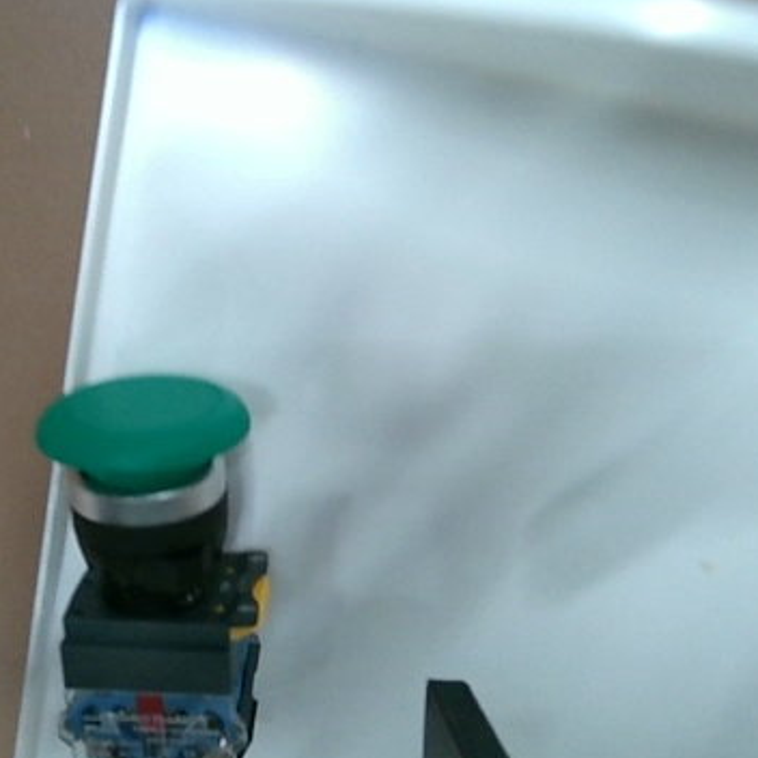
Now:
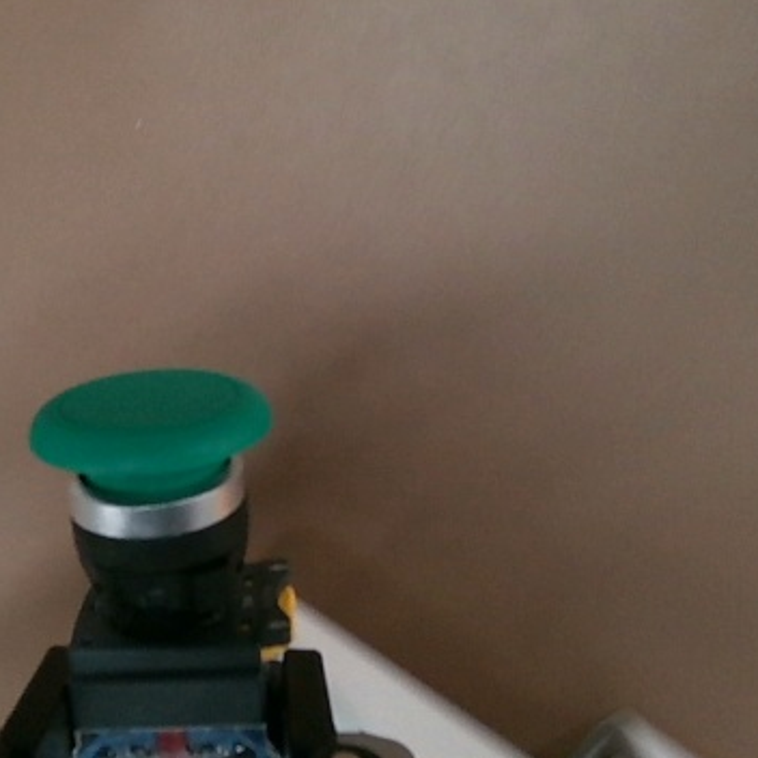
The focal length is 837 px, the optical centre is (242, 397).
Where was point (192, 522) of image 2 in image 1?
moved
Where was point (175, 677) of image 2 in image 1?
moved
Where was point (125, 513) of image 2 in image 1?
moved
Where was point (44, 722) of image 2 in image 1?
on the gripper
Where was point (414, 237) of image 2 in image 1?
out of view
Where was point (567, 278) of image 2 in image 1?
out of view
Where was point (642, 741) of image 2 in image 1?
out of view
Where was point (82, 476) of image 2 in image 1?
on the gripper
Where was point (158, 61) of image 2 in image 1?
out of view
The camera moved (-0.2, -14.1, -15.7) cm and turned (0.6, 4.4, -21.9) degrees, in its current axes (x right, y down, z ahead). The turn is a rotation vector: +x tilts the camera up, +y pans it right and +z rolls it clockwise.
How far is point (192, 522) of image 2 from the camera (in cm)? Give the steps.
Match in image 1: it moved, so can't triangulate
Estimated depth: about 13.2 cm
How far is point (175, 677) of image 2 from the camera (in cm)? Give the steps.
Match in image 1: it moved, so can't triangulate
Estimated depth: about 13.8 cm
